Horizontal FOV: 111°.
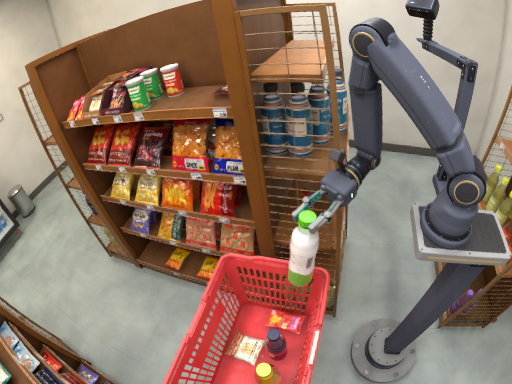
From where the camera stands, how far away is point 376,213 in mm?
1842

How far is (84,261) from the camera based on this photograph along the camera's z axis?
1826 mm

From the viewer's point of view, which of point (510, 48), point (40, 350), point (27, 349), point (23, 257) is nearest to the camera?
point (27, 349)

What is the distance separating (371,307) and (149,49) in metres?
1.712

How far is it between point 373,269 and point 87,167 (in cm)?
176.4

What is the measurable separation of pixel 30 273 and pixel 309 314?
249.2 centimetres

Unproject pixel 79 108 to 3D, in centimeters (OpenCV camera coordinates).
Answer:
(-82.0, -38.8, 99.4)

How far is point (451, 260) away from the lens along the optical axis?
451 mm

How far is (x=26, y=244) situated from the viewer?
2.052 m

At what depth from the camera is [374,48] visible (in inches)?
13.94

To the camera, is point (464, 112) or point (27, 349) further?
point (27, 349)

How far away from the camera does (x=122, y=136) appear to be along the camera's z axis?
1.104 m

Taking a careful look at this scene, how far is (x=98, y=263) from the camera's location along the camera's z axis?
70.88 inches

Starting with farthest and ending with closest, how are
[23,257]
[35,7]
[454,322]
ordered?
[35,7] > [23,257] > [454,322]

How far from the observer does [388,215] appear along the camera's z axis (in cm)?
180.7

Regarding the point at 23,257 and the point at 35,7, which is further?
the point at 35,7

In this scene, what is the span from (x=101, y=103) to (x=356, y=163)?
975 mm

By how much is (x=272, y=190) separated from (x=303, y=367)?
658 millimetres

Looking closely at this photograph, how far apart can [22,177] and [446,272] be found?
13.564ft

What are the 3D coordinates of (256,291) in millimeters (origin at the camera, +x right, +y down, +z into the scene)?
(3, 557, 1408)

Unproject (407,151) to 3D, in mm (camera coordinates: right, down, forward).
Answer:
(1529, -409, 2342)

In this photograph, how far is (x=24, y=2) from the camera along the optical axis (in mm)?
1846

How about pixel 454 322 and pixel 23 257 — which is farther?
pixel 23 257
